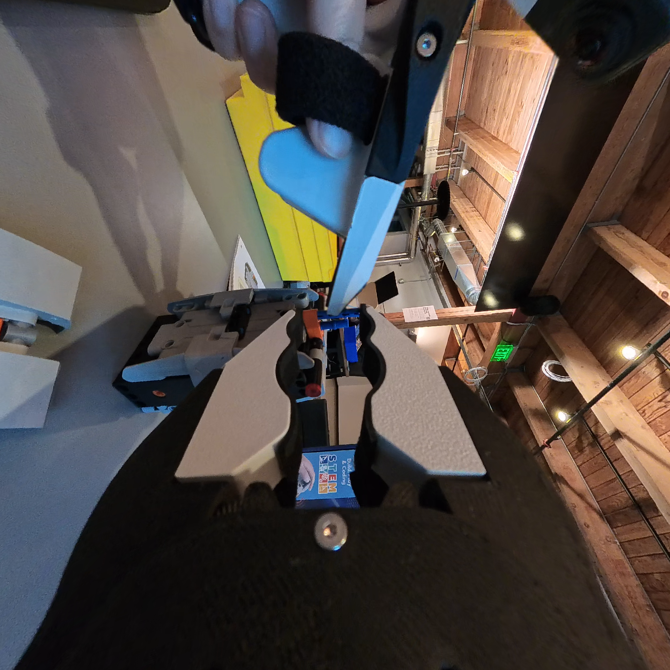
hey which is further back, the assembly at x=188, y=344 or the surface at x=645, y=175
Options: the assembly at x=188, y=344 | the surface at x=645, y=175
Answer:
the surface at x=645, y=175
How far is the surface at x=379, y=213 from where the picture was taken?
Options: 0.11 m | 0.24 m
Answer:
0.11 m
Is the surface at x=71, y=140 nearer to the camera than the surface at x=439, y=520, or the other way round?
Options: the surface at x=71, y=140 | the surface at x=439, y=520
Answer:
the surface at x=439, y=520
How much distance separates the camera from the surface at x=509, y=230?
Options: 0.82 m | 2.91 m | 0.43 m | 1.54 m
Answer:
2.91 m
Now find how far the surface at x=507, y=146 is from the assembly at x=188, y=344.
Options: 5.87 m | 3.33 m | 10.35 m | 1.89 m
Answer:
5.87 m
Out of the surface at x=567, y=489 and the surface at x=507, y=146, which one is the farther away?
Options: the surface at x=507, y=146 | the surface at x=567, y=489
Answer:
the surface at x=507, y=146
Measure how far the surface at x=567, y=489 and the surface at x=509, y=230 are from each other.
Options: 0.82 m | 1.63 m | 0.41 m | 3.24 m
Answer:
3.24 m
